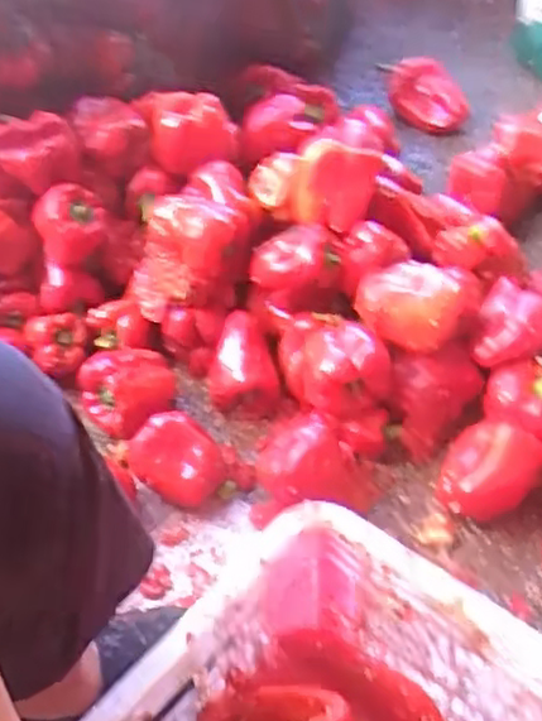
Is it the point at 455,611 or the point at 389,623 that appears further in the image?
the point at 389,623

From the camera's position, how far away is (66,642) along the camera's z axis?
0.576 metres

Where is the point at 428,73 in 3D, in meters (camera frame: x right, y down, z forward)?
(0.245, -0.444, 1.307)

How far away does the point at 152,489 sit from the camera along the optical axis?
842mm

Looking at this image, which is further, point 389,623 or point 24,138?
point 24,138

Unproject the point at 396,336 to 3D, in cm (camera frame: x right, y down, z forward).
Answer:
(13.0, -2.4, 85.7)

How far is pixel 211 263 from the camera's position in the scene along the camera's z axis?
0.925 meters

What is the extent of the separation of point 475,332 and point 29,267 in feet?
1.711

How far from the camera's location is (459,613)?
0.482 metres

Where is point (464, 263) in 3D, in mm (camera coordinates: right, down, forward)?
(219, -109, 936)

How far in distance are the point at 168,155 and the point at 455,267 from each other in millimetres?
361

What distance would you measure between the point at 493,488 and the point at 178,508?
322 millimetres

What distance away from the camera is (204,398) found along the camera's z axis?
3.092 feet

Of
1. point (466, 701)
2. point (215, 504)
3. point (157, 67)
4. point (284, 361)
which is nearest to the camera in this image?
point (466, 701)

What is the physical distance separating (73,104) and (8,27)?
0.105m

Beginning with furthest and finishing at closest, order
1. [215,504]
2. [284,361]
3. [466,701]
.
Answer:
[284,361] → [215,504] → [466,701]

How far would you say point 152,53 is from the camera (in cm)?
111.4

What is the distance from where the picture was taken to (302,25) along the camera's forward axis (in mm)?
1353

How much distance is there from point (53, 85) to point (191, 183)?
0.634 feet

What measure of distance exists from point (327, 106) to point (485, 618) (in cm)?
84.7

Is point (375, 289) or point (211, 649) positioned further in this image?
point (375, 289)

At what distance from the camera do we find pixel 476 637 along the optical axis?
0.480m

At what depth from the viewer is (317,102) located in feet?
3.803
